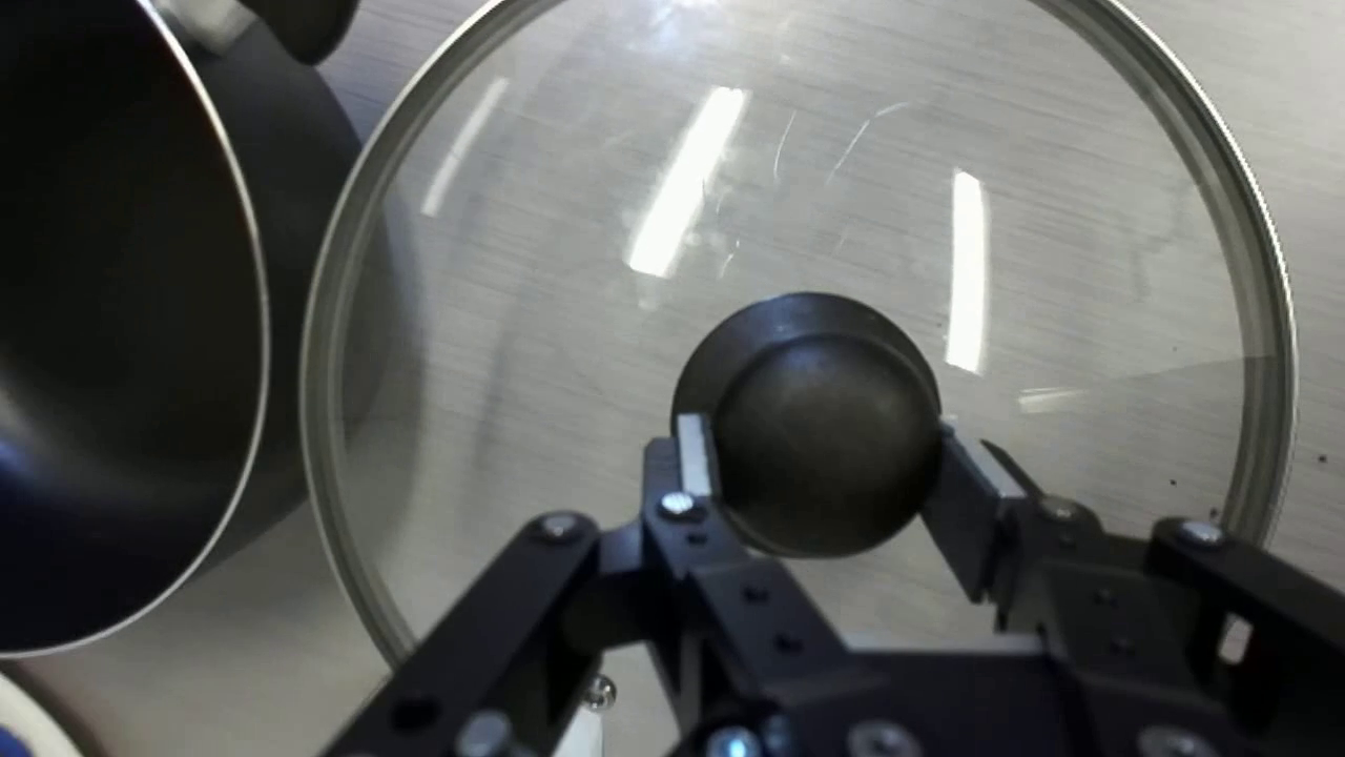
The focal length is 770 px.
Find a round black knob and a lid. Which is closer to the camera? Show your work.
Round black knob: pixel (805, 380), depth: about 15.4 cm
Lid: pixel (652, 161), depth: about 29.8 cm
Depths: 15.4 < 29.8
Answer: round black knob
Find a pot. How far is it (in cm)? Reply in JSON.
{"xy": [180, 140], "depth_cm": 32.3}
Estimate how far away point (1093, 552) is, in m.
0.12
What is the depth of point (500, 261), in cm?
31.5
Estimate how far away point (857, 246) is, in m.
0.29
